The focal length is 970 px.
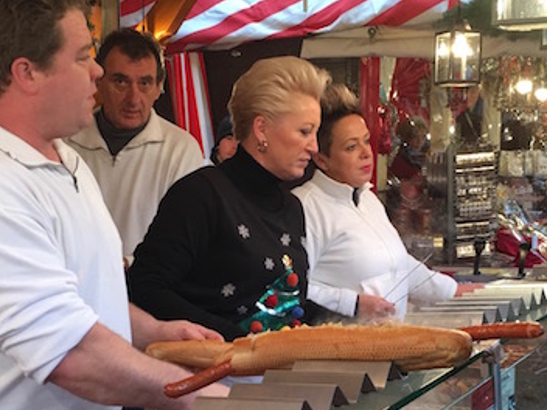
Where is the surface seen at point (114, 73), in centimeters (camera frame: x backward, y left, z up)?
(-398, 65, 53)

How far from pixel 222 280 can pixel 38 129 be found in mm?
1021

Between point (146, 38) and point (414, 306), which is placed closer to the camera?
point (414, 306)

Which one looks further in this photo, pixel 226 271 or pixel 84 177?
pixel 226 271

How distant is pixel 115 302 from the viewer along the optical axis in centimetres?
219

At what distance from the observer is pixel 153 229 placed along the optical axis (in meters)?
3.02

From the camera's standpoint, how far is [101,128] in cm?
421

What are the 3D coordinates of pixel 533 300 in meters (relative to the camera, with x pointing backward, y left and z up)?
(-2.87, -0.77, -0.28)

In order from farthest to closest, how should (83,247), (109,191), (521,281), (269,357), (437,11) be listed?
(437,11) > (109,191) > (521,281) > (83,247) > (269,357)

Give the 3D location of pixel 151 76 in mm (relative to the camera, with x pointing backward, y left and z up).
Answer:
(-4012, 501, 526)

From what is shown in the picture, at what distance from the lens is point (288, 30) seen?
8856 mm

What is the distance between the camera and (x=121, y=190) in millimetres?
4130

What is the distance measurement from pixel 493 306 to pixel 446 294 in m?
1.04

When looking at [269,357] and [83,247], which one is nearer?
[269,357]

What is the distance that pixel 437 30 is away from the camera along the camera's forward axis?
28.4 feet

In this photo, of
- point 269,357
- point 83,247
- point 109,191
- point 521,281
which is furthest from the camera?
point 109,191

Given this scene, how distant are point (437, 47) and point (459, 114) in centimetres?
231

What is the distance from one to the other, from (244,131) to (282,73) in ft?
0.75

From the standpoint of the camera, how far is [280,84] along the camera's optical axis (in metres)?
3.24

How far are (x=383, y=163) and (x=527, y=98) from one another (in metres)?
1.51

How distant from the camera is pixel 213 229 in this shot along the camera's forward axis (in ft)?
9.75

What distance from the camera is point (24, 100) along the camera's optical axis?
2093mm

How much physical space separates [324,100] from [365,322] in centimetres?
193
